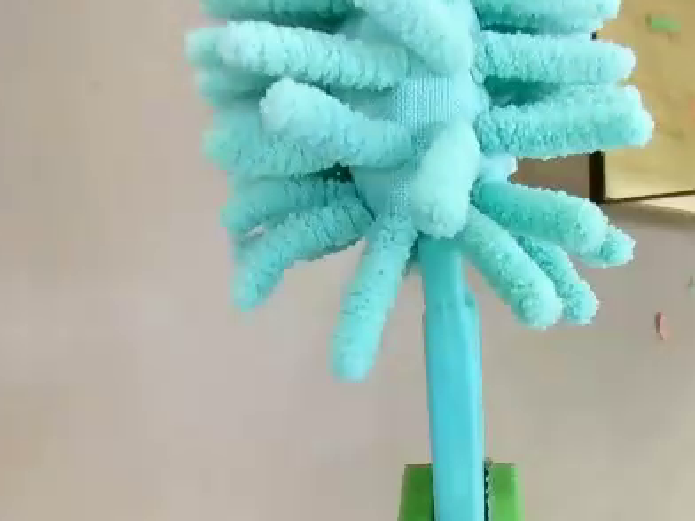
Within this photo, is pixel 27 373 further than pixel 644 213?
No

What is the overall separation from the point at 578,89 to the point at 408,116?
0.118 ft

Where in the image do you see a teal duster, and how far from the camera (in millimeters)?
(417, 130), 116 millimeters

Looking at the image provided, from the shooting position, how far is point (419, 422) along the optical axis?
0.494 meters

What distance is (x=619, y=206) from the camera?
0.629 metres

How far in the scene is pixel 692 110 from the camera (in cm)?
43.5

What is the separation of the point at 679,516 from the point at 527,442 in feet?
1.061

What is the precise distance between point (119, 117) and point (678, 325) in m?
0.627

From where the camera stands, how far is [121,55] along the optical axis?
1.285ft

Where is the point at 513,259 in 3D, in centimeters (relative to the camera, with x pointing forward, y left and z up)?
(11.6, -3.1, 0.0)

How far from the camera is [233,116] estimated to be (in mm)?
128

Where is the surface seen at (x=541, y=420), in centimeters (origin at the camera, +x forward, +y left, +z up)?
(56.1, -17.9, -14.6)

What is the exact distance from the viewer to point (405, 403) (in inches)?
19.19

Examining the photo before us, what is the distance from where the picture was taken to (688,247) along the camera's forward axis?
695 millimetres

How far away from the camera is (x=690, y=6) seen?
0.445m

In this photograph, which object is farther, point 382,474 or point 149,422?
point 382,474

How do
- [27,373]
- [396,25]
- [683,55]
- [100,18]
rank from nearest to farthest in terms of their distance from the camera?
[396,25]
[27,373]
[100,18]
[683,55]

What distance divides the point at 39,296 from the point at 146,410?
0.325 feet
